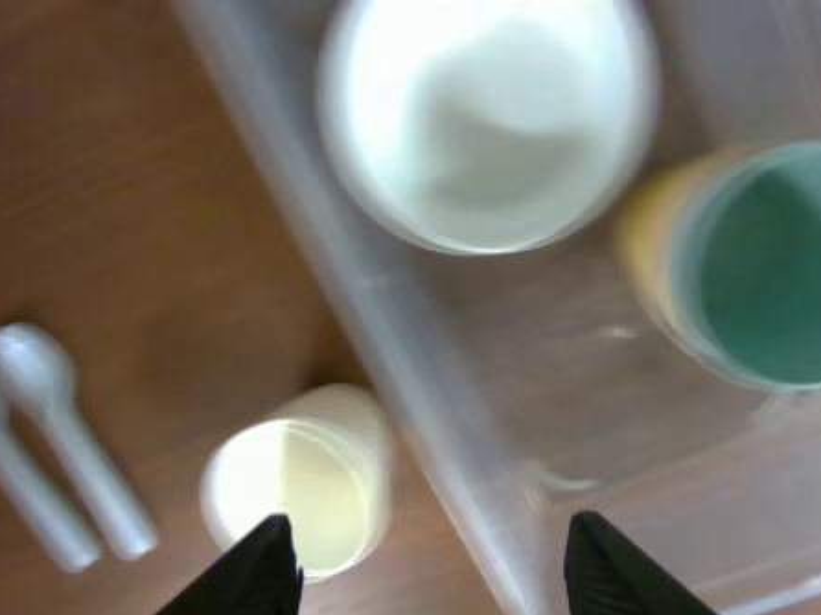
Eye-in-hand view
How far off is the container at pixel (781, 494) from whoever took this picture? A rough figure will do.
33 cm.
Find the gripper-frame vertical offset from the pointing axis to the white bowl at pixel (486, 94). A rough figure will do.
Up: 5 cm.
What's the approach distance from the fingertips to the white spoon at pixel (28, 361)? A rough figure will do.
24 cm.
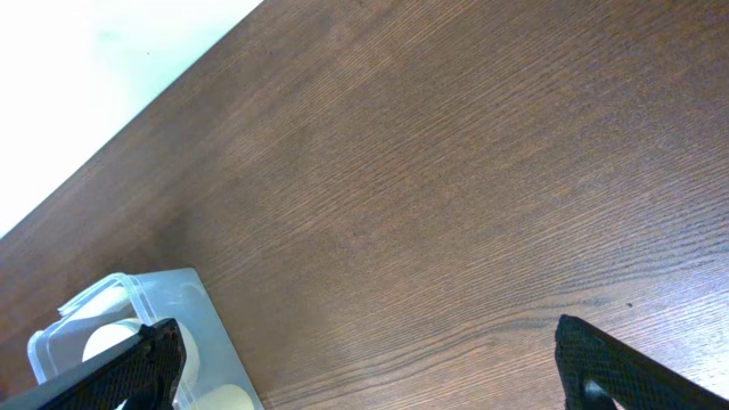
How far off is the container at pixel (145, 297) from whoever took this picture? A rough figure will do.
36 cm.
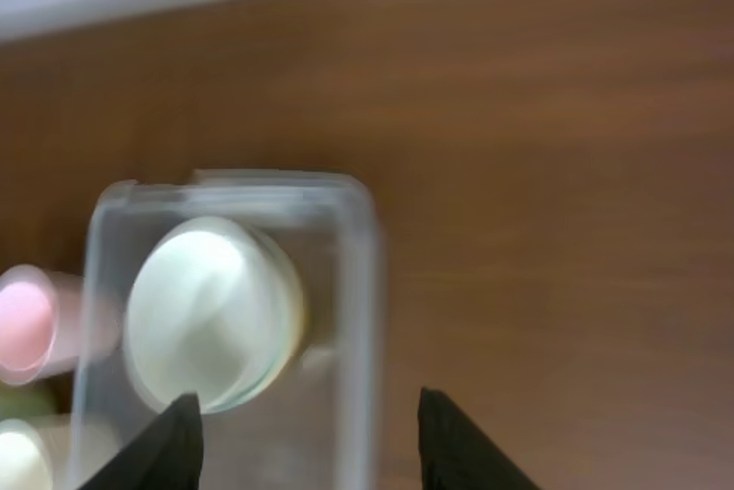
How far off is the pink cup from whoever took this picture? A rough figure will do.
36 cm.
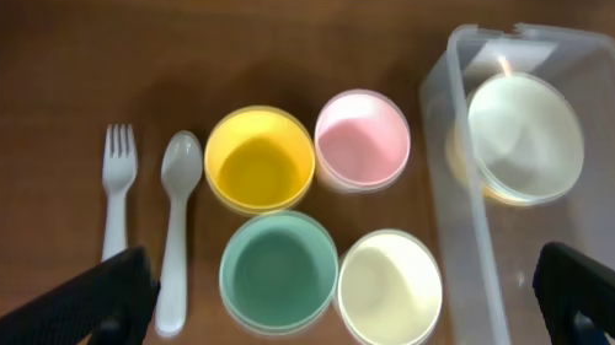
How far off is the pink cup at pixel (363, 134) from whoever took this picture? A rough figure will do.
35 cm.
